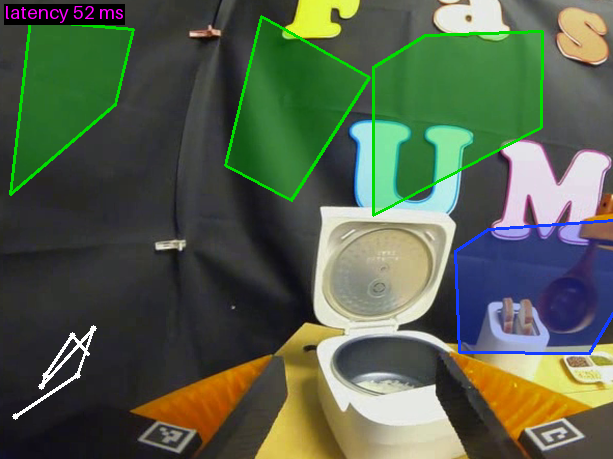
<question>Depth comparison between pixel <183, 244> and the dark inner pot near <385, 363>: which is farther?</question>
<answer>pixel <183, 244></answer>
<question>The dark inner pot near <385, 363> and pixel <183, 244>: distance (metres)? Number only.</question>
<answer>0.699</answer>
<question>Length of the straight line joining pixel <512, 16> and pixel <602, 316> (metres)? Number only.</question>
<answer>1.094</answer>
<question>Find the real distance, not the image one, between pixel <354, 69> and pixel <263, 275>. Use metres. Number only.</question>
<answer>0.725</answer>
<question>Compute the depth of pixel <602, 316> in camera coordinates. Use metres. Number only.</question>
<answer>0.678</answer>
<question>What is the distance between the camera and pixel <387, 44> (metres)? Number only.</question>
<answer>0.783</answer>
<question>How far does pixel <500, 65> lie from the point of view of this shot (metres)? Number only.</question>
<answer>0.699</answer>
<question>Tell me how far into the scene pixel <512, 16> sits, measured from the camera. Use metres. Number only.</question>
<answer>0.649</answer>
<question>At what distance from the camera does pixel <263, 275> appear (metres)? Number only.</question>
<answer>0.982</answer>
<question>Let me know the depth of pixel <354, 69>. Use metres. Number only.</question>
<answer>0.821</answer>
